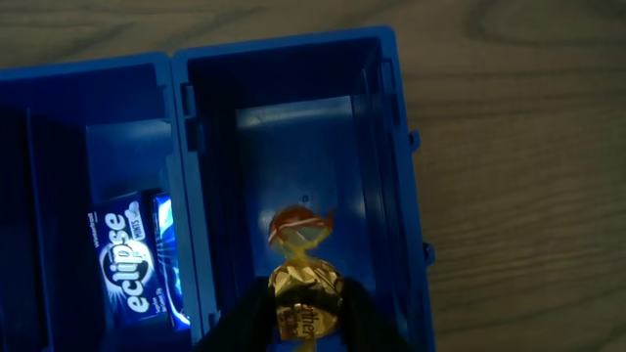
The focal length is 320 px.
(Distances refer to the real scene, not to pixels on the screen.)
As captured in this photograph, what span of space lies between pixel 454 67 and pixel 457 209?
0.101 metres

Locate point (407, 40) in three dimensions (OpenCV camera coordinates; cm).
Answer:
(6.9, -9.9, 22.8)

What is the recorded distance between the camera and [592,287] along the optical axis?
0.227 m

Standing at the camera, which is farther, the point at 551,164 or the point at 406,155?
the point at 551,164

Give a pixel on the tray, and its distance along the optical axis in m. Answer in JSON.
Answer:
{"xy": [400, 147], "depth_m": 0.141}

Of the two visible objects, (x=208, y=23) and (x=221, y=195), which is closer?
(x=221, y=195)

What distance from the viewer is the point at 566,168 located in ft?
0.753

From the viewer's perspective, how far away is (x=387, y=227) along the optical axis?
0.548 feet

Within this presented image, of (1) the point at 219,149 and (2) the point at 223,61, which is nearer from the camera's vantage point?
(2) the point at 223,61

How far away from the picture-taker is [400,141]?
141mm

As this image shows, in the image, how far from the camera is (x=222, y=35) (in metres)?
0.223

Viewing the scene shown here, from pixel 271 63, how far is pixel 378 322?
0.126 m

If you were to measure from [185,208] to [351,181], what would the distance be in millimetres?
115

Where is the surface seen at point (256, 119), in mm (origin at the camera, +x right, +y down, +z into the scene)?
(-37, -40, 216)

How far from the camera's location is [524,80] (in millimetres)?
231

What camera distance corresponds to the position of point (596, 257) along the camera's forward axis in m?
0.228

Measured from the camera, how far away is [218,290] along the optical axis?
0.139 m
